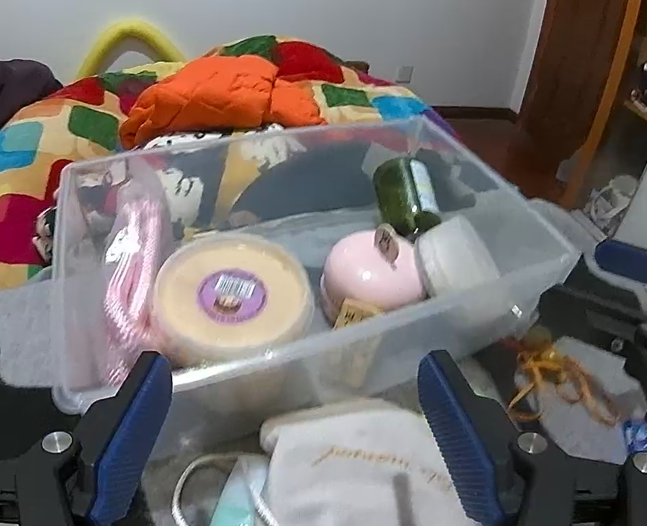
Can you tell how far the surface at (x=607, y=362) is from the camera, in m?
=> Maybe 0.252 m.
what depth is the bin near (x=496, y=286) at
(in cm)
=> About 18.3 cm.
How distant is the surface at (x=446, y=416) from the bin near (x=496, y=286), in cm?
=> I get 10.6 cm.
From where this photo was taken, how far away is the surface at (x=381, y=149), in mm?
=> The depth is 304 mm.
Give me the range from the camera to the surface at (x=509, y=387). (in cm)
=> It's about 22.8 cm away.
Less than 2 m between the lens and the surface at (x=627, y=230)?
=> Yes
